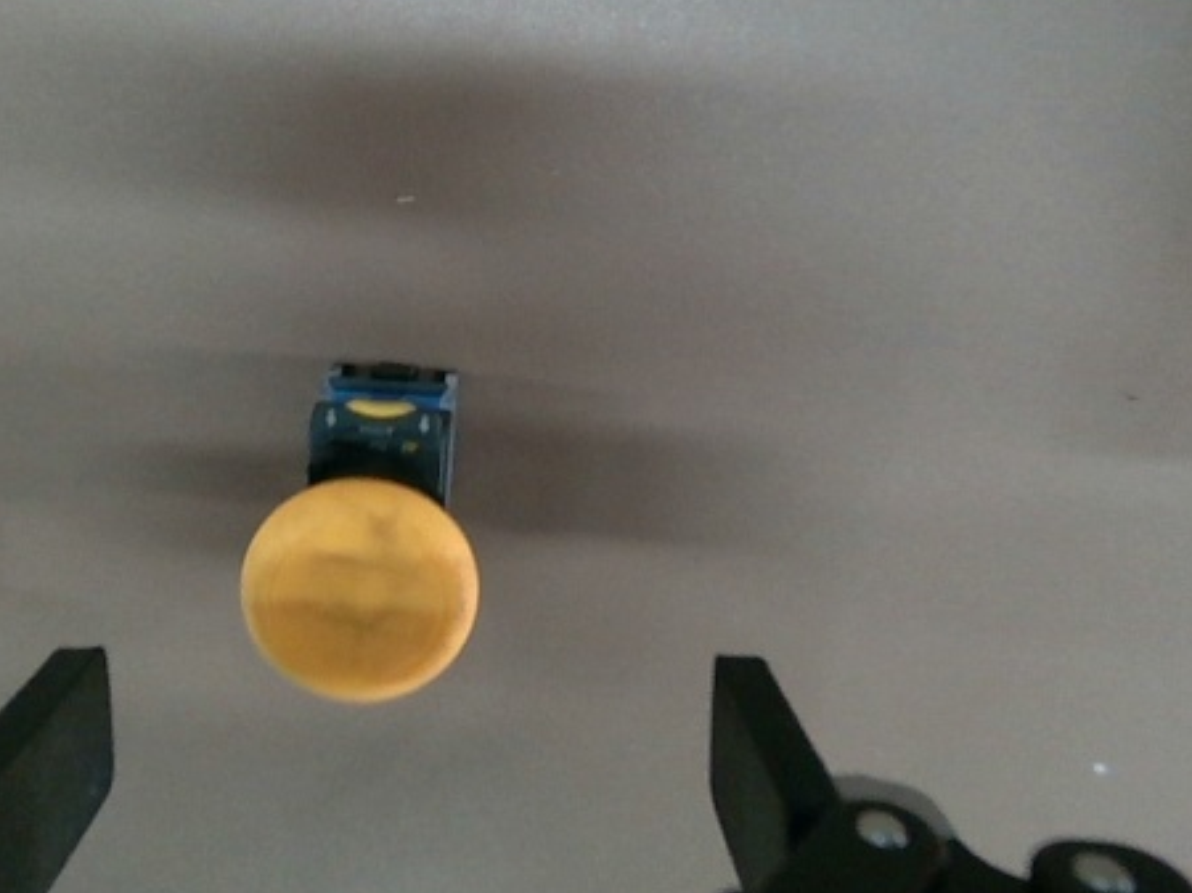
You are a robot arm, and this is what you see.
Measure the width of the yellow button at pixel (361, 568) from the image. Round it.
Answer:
4 centimetres wide.
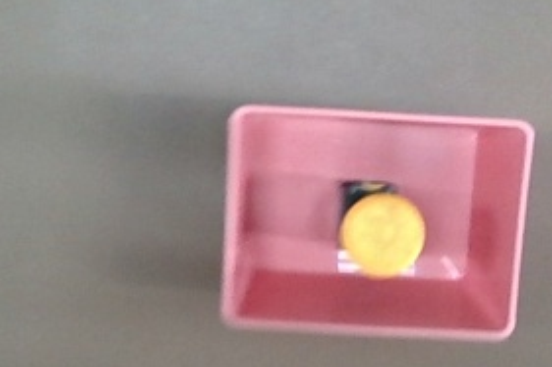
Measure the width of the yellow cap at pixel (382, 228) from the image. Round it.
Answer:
4 centimetres wide.
